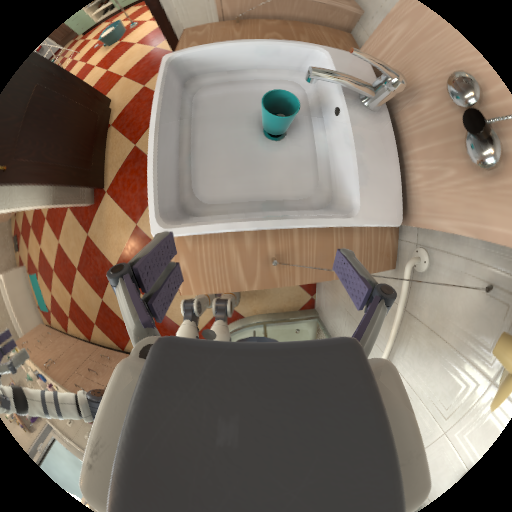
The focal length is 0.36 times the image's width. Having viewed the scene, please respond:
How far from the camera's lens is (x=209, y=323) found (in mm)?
1334

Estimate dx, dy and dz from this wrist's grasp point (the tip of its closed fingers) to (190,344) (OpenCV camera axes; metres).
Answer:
(-0.009, 0.010, -0.112)

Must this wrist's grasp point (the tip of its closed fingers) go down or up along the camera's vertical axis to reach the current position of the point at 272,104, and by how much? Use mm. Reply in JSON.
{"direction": "up", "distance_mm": 325}

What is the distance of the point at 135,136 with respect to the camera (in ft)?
3.24

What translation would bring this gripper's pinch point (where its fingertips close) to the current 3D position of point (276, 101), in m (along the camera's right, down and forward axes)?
(0.042, -0.325, 0.151)

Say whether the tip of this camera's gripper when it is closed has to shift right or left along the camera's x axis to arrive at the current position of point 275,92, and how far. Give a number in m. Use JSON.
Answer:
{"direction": "right", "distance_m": 0.037}

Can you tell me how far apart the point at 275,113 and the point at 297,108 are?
0.09 m

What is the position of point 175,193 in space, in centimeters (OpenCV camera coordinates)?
(-16.8, -13.1, 34.1)

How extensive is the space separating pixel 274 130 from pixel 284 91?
9.3cm

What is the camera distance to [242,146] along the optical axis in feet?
1.18

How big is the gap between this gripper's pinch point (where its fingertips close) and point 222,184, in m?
0.30

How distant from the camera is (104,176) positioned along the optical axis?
1.05m

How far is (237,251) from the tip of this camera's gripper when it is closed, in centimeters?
30.7

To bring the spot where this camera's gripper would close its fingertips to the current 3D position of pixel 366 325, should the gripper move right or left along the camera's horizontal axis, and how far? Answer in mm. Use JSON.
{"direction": "right", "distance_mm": 48}

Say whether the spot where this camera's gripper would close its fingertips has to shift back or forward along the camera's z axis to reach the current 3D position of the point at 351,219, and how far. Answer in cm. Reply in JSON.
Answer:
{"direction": "forward", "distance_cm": 15.5}

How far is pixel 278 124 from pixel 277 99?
0.07 m

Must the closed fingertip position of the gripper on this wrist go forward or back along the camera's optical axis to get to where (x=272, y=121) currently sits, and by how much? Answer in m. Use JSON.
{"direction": "forward", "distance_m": 0.152}

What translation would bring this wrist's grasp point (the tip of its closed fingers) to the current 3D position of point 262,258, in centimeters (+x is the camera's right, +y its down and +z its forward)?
(1.5, 0.4, 30.8)

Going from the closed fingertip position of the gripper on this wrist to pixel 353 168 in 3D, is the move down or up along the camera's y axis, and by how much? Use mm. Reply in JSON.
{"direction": "up", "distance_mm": 161}

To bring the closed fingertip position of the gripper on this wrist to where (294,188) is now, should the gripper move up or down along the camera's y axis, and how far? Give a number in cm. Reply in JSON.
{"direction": "up", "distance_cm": 15.2}
